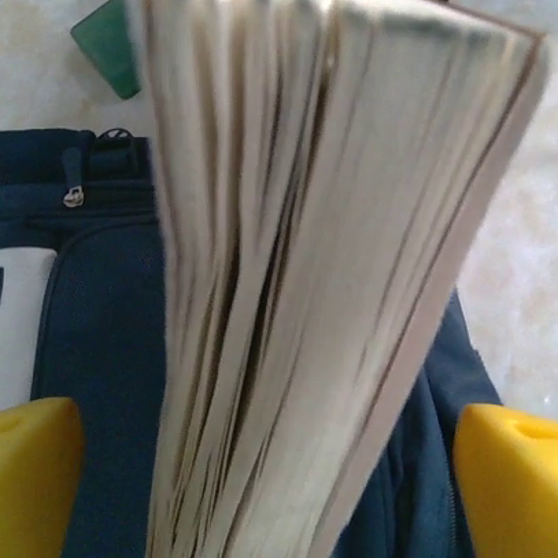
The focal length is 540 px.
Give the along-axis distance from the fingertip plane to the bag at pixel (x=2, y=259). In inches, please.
It's 8.4 inches.
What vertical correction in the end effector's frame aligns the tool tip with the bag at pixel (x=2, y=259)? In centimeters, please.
The gripper should go 8.5 centimeters down.
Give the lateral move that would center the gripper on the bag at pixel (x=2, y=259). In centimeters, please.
Approximately 16.2 centimeters left.
